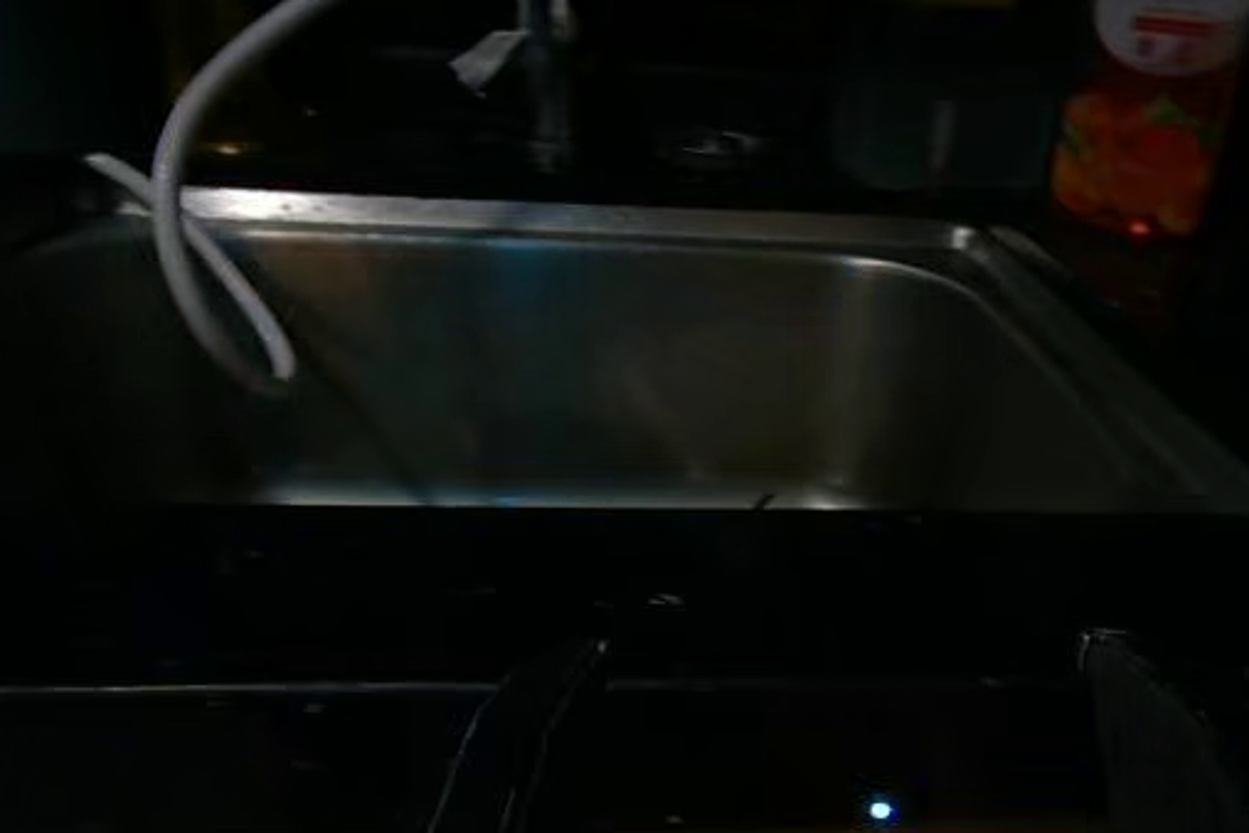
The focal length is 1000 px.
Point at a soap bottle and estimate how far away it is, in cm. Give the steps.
Position in the image: (1173, 6)
Endpoints: (1095, 64), (1231, 100)
Span in pixels = sqrt((1231 - 1095)^2 + (100 - 64)^2) = 141 px
Real span ≈ 7.5 cm
Depth = focal length * real span / span in pixels = 1000 * 7.5 / 141 = 53.2 cm
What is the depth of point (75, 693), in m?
0.201
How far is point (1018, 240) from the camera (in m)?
0.596
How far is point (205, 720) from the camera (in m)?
0.206
